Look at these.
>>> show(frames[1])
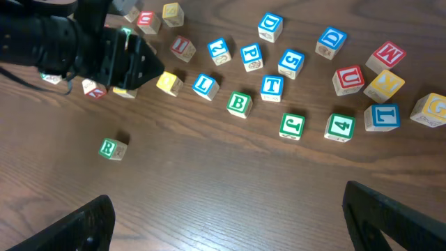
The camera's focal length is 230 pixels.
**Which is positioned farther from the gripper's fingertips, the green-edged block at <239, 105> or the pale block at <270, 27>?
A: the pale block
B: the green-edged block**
A

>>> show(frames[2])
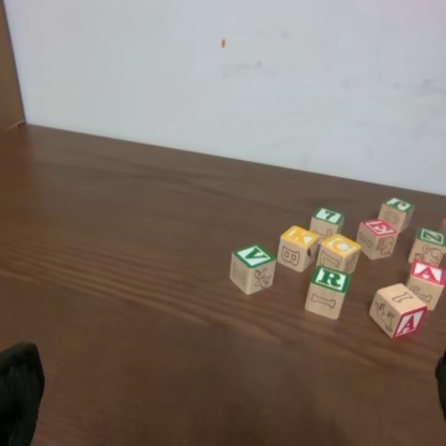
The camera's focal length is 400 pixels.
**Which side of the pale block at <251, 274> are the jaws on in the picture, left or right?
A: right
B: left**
B

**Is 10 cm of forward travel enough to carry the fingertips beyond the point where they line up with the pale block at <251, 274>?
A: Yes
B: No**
B

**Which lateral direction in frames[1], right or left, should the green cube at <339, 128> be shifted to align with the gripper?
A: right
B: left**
B

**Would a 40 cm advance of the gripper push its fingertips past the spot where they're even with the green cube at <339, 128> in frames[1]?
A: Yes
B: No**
A

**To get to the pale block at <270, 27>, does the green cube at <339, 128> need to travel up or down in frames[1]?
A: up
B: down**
A

